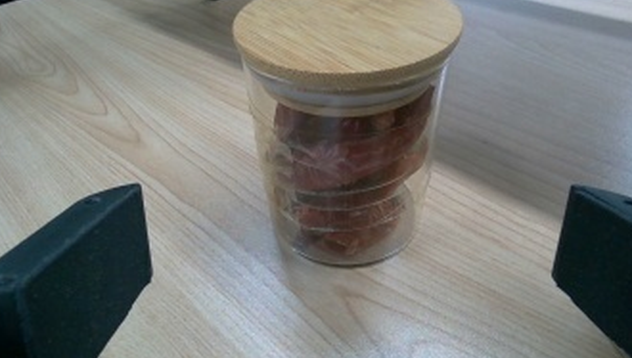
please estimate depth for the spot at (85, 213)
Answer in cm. Close to 7.4 centimeters.
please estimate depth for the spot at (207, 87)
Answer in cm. Close to 25.3 centimeters.
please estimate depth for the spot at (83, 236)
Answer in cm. Close to 6.8 centimeters.
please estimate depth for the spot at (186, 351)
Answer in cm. Close to 13.4 centimeters.
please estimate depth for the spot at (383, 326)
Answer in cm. Close to 13.8 centimeters.
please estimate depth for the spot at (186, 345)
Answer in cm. Close to 13.6 centimeters.
